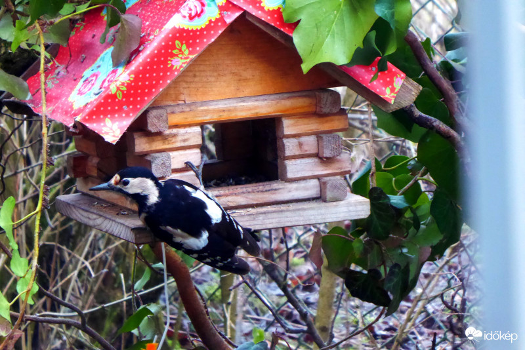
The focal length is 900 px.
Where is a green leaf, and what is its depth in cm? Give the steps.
Location: (445, 220)
Endpoints: (443, 191), (444, 252)
Apparent span = √((444 - 443)² + (252 - 191)²) = 61 px
Physical span ≈ 8.0 cm
Distance = focal length · physical span / apparent span = 900 · 8.0 / 61 = 118.0 cm
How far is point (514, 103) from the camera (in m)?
0.613
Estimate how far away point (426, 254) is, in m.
1.230
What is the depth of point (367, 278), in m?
1.212
